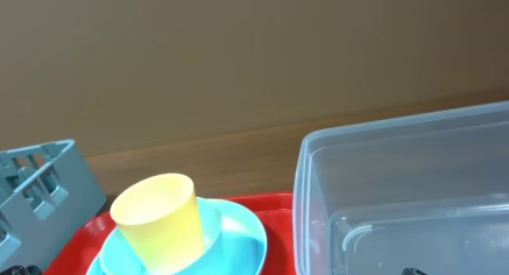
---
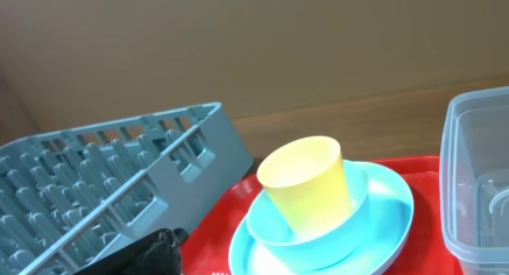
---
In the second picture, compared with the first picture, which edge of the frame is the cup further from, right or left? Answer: left
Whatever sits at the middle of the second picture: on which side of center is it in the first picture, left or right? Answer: left
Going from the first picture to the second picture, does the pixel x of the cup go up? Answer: yes
